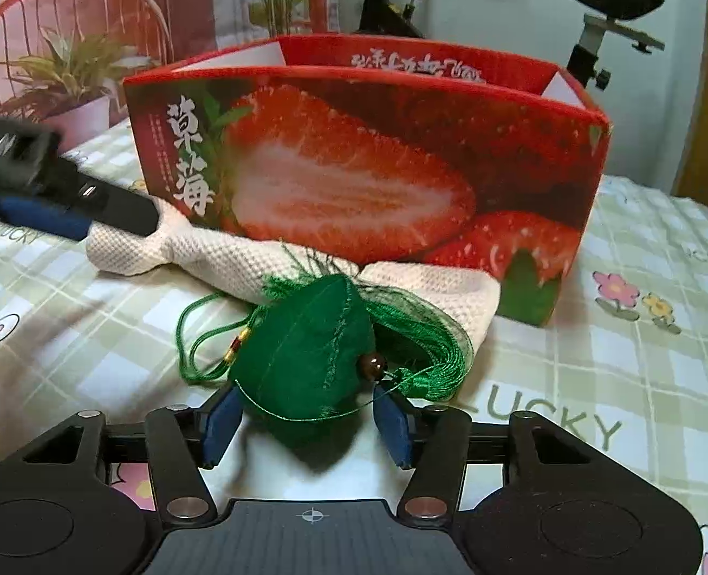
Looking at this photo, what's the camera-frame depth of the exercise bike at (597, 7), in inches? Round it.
24 in

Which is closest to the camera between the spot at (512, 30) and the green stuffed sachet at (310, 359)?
the green stuffed sachet at (310, 359)

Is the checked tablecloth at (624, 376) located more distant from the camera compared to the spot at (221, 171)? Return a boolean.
false

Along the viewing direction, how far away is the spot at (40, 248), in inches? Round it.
11 in

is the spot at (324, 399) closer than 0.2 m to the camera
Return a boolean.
true

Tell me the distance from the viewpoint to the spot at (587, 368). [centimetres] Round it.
20 cm

